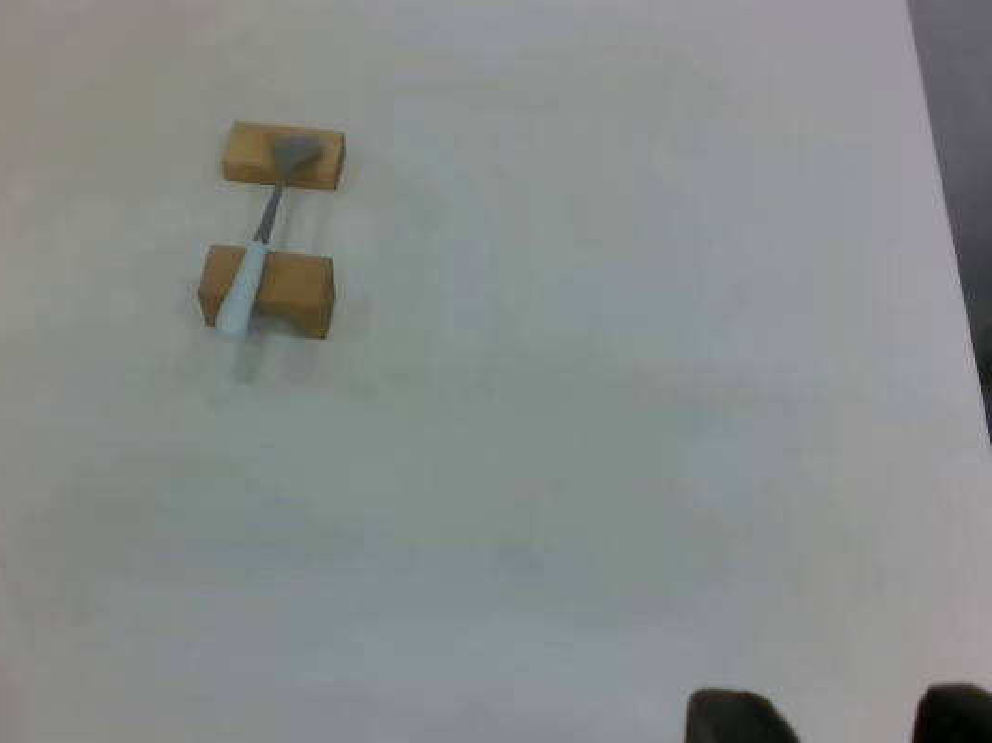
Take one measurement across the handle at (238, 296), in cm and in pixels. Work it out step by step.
True size ≈ 4.9 cm
Endpoints: (228, 335), (255, 240)
Size in the image = √((255 - 228)² + (335 - 240)²) = 99 px
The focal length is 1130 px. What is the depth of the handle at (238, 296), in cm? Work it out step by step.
Depth = focal length × true size / size in the image = 1130 × 4.9 / 99 = 55.9 cm
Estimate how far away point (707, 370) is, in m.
0.556
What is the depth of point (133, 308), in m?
0.579
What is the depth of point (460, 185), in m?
0.616
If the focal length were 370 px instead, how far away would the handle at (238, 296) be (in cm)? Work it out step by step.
Depth = focal length × true size / size in the image = 370 × 4.9 / 99 = 18.3 cm
